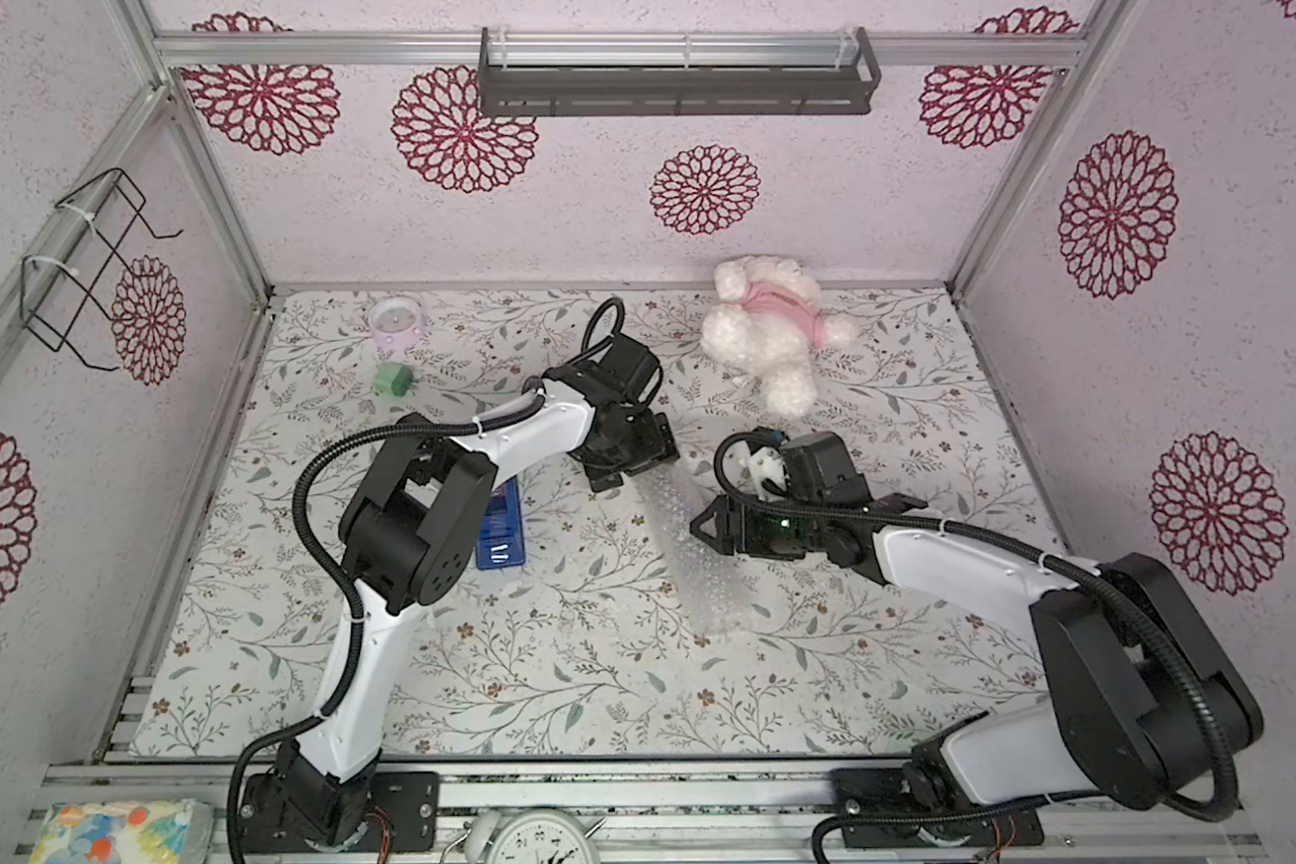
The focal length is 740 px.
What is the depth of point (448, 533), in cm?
55.6
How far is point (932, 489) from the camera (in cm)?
100.2
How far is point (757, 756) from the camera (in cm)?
79.5
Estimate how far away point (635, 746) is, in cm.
80.0
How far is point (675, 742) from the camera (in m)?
0.803
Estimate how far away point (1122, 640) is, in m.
0.450
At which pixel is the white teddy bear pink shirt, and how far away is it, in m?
(768, 336), 1.054 m
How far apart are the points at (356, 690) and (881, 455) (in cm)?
75.6
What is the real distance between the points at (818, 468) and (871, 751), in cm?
33.2
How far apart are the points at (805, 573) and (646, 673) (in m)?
0.238
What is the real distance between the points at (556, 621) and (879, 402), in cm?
57.6
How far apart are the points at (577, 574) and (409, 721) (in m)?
0.251
